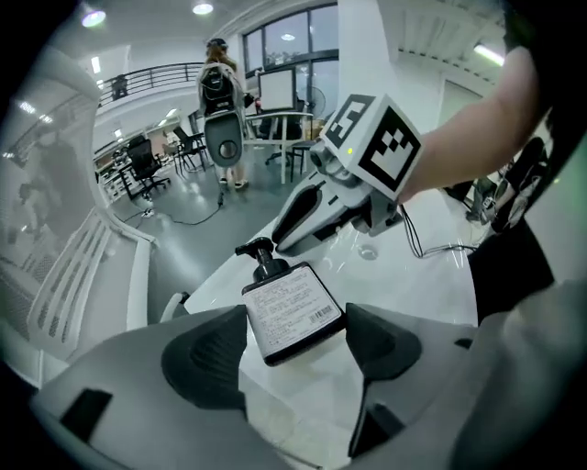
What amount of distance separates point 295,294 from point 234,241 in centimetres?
99.5

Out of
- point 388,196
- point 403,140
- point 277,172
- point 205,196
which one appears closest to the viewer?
point 403,140

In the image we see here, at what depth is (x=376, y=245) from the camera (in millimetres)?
379

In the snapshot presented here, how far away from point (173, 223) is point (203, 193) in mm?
604

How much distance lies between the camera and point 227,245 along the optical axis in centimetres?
96.0

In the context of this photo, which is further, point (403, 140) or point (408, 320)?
point (403, 140)

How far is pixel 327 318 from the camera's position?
0.09 metres

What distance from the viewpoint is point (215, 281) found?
179 millimetres

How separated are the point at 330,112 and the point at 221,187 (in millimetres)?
3618

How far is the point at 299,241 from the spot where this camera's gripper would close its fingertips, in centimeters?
6.2

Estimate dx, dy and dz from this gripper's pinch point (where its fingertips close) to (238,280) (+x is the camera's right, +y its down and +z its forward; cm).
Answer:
(-9.1, 0.8, 7.7)

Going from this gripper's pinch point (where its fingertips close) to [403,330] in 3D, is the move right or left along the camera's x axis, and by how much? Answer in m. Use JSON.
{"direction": "right", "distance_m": 0.035}

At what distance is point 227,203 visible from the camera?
1.38 m

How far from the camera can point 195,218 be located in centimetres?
121.5

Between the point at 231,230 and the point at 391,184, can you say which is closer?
the point at 391,184

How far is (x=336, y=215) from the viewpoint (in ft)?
0.41

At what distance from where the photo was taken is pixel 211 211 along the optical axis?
128.2 centimetres

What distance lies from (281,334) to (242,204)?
4.684 feet

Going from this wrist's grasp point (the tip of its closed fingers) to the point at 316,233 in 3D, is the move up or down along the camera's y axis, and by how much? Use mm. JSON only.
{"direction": "up", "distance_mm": 58}

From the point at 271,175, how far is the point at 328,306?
198.5 centimetres

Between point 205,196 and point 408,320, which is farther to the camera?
point 205,196

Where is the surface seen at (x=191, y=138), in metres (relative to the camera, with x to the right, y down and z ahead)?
(-1.966, -1.879, 1.914)

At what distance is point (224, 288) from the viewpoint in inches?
6.92

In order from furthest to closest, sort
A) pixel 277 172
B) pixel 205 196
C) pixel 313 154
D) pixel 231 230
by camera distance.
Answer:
pixel 277 172 → pixel 205 196 → pixel 231 230 → pixel 313 154

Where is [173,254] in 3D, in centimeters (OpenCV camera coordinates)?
(-94.2, 13.0, 86.9)

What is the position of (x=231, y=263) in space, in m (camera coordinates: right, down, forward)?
(-0.098, 0.040, 0.199)

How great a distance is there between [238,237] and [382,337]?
1.09 m
